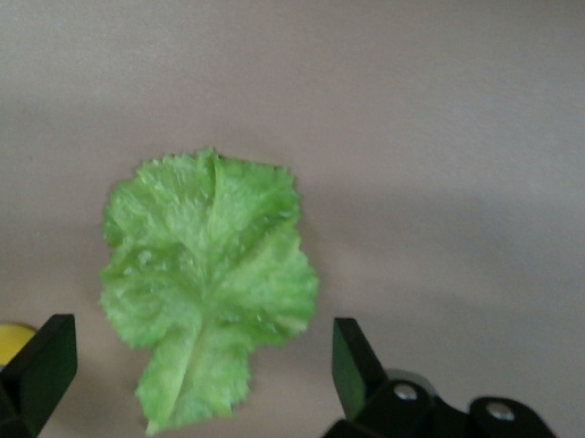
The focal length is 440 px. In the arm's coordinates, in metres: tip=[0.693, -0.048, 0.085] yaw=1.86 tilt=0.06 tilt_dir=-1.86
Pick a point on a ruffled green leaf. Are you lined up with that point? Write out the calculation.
Ruffled green leaf: pixel (209, 285)
Where the gripper would land: (223, 268)
Offset right in the picture ≈ -0.007 m
Offset up in the picture ≈ -0.009 m
Picture right, in the arm's axes = (cos(yaw), sin(yaw)) = (cos(1.86), sin(1.86)) = (-0.285, 0.958)
Picture up, in the arm's axes = (-sin(yaw), cos(yaw)) = (-0.958, -0.285)
Move = offset right * picture right + offset up * picture up = -0.007 * (-0.285, 0.958) + (-0.009) * (-0.958, -0.285) = (0.011, -0.004) m
Goal = tip + move = (0.693, -0.048) + (0.011, -0.004) = (0.704, -0.052) m
Length of the move = sqrt(0.011^2 + (-0.004)^2) = 0.012 m
Lined up (within 0.02 m)? 0.012 < 0.02, so yes
